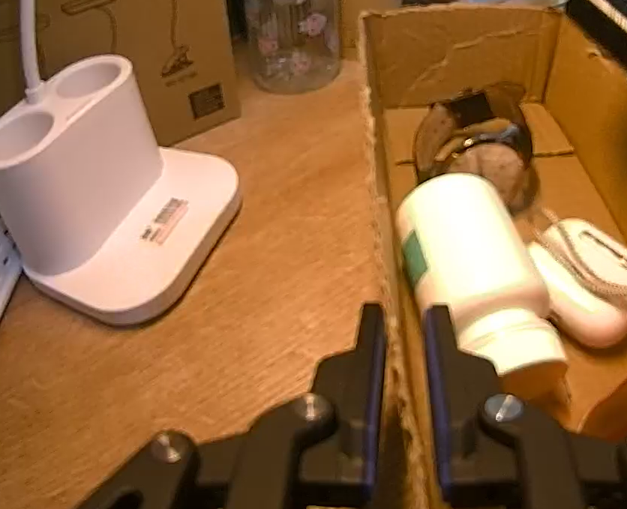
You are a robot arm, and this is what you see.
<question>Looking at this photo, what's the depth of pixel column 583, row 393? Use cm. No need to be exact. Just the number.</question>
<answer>14</answer>
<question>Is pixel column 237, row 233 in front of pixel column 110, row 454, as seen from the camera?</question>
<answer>no</answer>
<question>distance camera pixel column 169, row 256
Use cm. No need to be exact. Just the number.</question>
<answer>19</answer>
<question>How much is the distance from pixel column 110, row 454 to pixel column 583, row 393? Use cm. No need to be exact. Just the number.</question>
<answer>17</answer>
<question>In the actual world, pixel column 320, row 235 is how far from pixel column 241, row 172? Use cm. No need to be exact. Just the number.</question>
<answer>7</answer>
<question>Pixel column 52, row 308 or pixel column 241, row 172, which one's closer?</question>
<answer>pixel column 52, row 308</answer>
